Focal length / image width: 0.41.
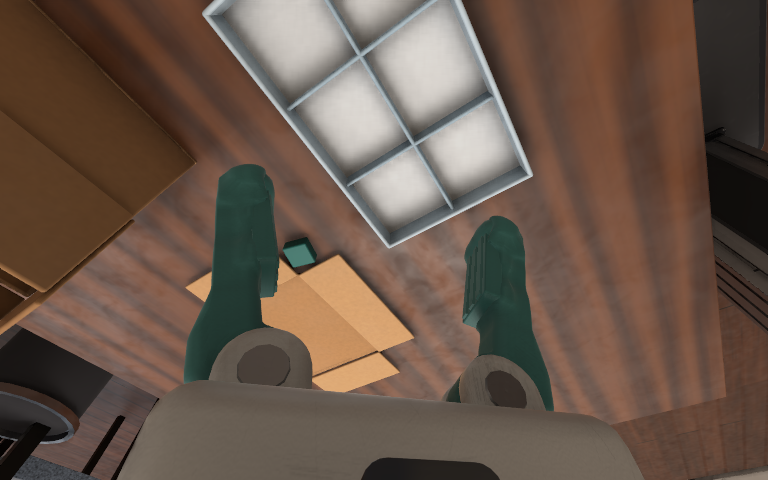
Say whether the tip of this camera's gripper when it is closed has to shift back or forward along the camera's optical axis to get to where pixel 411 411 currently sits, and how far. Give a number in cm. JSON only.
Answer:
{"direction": "back", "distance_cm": 7.5}

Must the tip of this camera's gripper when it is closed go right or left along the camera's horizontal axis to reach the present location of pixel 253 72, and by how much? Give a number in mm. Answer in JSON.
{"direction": "left", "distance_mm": 87}

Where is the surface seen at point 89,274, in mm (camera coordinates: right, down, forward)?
(-329, 39, 372)

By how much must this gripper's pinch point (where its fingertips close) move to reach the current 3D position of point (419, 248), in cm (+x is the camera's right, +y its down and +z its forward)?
(3.9, 1.8, 22.4)

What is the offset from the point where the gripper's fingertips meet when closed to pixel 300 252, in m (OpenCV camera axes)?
(-0.082, 0.022, 0.212)

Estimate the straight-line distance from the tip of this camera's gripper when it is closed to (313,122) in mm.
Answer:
175

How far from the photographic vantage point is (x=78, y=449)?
2.330m

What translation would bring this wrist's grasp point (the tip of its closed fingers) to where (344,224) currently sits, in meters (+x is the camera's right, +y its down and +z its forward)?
(-0.037, -0.006, 0.207)

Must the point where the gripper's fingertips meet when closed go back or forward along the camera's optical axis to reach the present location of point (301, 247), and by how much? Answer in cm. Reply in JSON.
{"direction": "forward", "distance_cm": 20.8}

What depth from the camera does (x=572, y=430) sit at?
0.052 m

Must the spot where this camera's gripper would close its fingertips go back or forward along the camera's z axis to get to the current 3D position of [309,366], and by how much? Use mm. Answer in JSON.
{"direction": "back", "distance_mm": 59}

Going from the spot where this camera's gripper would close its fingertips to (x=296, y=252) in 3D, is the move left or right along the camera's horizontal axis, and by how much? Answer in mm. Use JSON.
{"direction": "left", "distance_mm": 86}

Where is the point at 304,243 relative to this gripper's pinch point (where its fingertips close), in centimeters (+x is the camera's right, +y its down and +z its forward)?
(-7.7, 1.3, 20.6)

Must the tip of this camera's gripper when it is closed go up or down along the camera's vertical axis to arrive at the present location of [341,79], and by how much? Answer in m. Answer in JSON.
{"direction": "up", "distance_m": 0.110}

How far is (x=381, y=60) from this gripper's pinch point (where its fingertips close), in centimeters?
16.8

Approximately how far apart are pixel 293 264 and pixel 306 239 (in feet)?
0.103

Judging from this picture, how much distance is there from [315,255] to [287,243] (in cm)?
3.1

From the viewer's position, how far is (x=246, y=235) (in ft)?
0.286

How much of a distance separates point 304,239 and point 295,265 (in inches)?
1.23

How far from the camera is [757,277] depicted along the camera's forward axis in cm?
52.6
